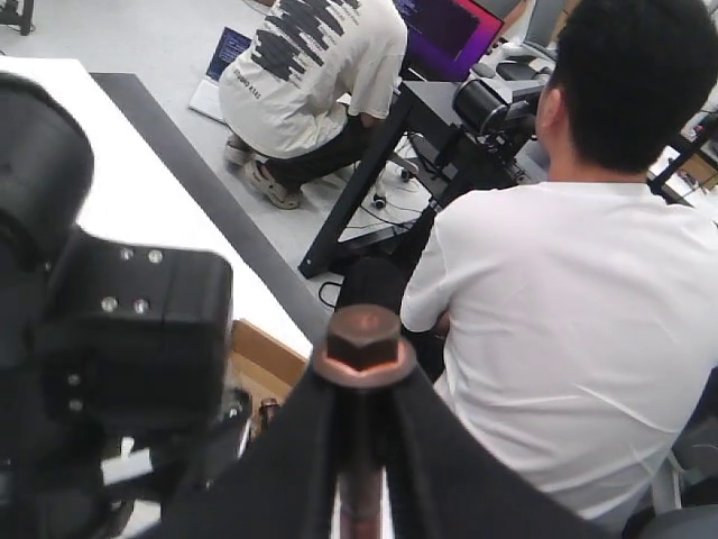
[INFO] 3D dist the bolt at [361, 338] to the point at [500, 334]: 0.66 m
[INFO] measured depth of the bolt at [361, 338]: 0.10 m
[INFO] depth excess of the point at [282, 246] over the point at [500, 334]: 1.15 m
